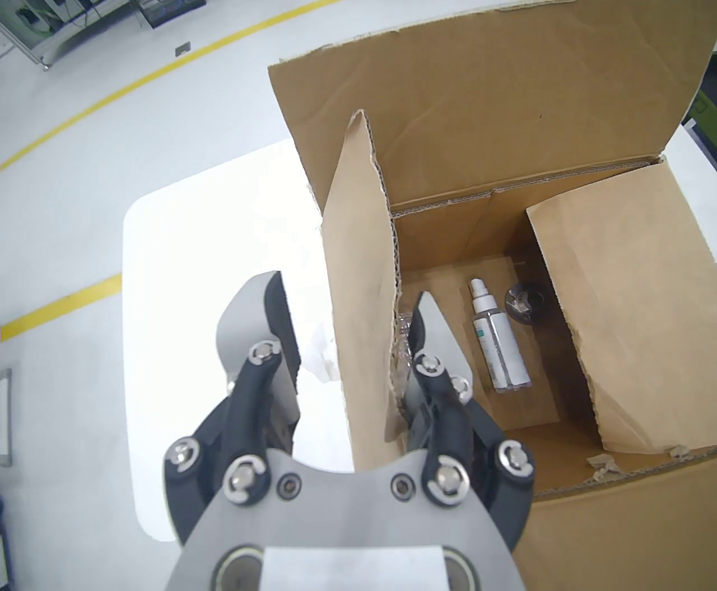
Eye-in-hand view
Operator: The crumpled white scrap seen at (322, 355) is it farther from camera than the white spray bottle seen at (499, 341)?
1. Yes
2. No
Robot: 1
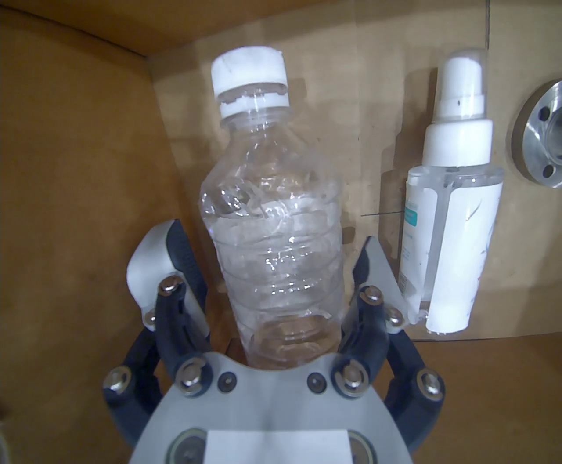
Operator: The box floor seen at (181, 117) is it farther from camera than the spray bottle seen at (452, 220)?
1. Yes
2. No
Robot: 1
